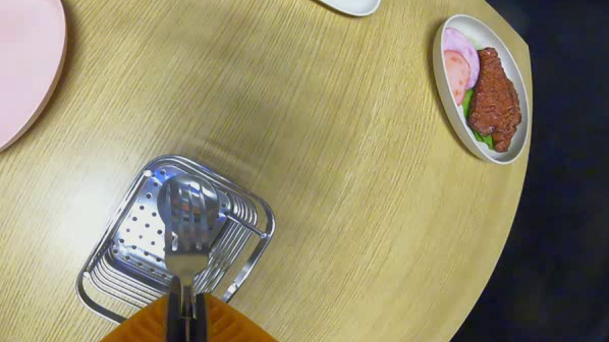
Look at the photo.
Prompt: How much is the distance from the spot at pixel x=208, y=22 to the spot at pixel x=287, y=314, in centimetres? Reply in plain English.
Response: The spot at pixel x=208, y=22 and the spot at pixel x=287, y=314 sit about 29.9 cm from each other.

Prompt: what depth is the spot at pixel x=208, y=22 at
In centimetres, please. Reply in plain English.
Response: The camera sees the spot at pixel x=208, y=22 at a depth of 25.3 cm.

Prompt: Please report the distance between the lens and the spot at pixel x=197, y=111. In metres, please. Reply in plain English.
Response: The range from the camera to the spot at pixel x=197, y=111 is 0.248 m.

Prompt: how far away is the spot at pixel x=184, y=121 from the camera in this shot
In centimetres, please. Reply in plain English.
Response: The z-distance from the camera to the spot at pixel x=184, y=121 is 24.4 cm.

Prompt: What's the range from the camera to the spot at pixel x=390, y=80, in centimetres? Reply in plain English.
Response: From the lens, the spot at pixel x=390, y=80 is about 32.1 cm away.

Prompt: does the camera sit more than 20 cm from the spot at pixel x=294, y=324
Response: Yes

